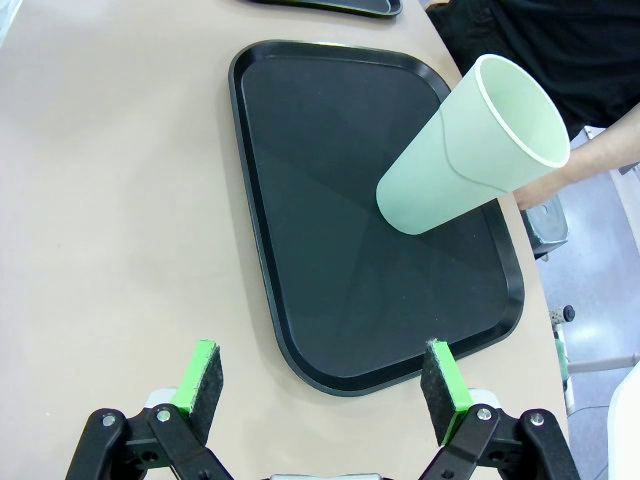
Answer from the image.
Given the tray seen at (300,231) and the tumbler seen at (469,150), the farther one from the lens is the tray.
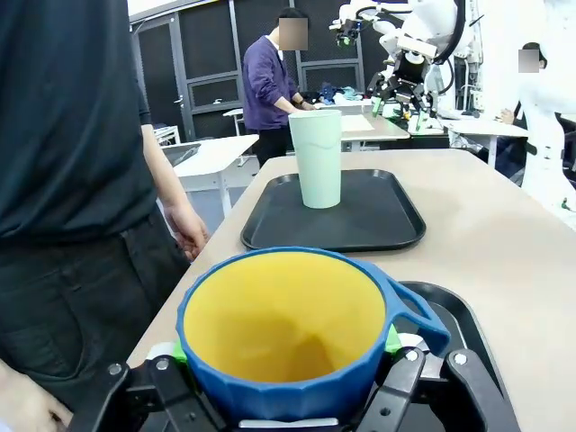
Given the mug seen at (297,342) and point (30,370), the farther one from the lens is point (30,370).
